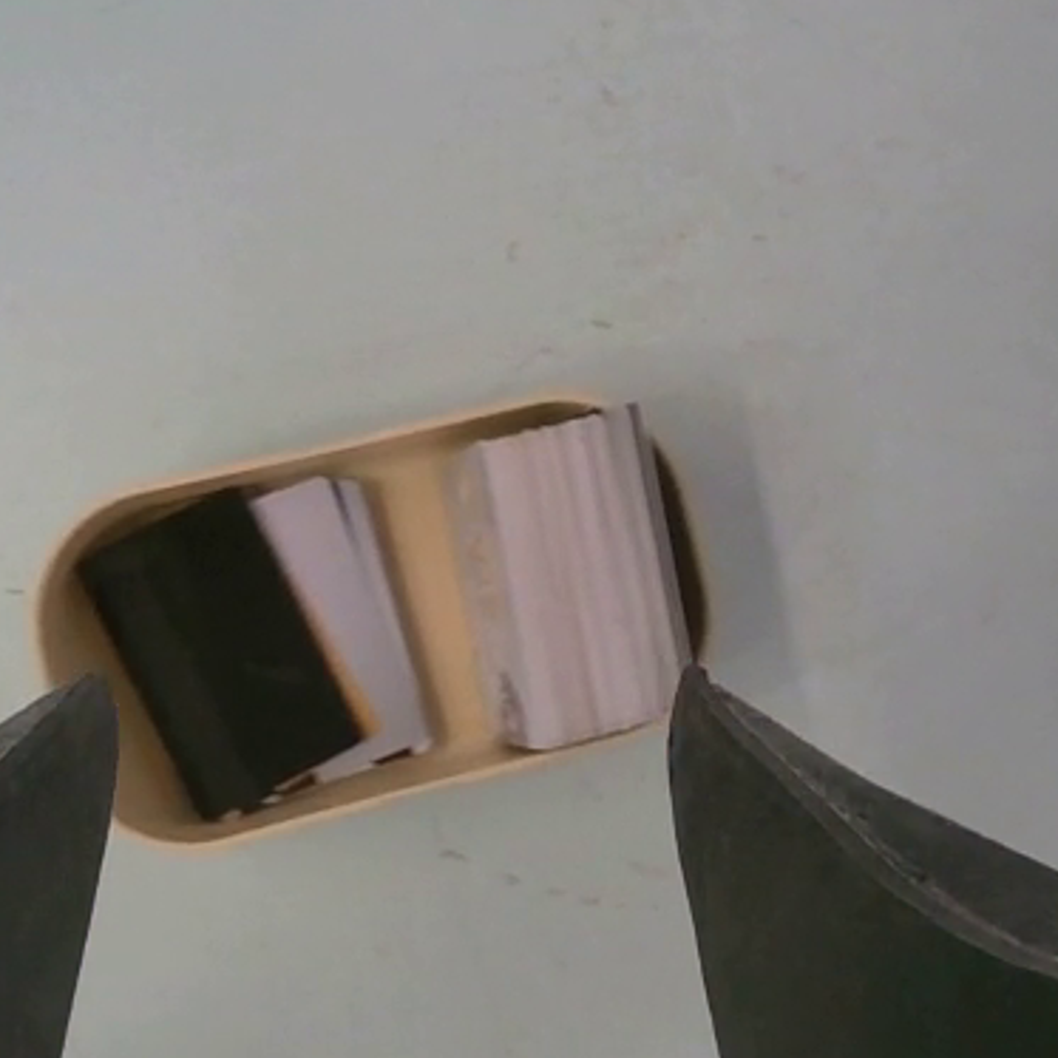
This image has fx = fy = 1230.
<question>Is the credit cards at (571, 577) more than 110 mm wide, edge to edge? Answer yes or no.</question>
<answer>no</answer>
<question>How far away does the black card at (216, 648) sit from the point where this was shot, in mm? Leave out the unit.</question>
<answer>361</answer>
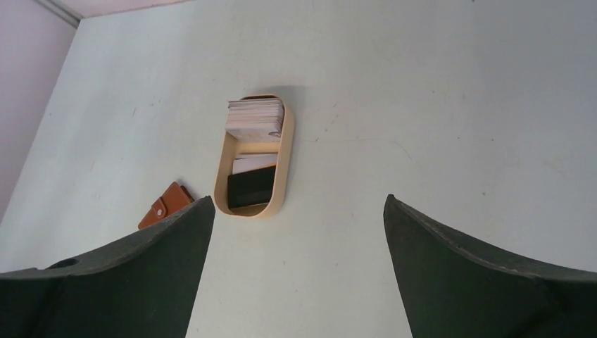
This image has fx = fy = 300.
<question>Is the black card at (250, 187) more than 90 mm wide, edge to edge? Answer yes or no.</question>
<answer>no</answer>
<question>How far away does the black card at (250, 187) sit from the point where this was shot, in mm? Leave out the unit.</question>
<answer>458</answer>
